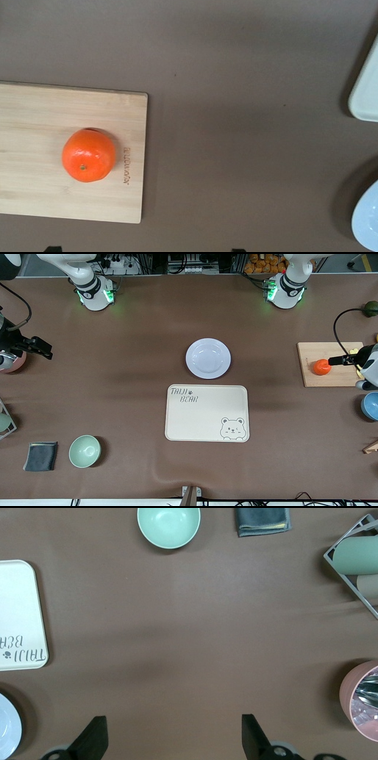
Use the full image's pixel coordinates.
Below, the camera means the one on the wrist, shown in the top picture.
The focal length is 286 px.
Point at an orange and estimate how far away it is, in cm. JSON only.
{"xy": [89, 154], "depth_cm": 38.5}
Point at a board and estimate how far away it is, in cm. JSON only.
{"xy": [22, 149], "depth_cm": 44.3}
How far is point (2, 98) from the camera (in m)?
0.402
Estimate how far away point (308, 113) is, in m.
0.425
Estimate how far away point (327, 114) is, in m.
0.425
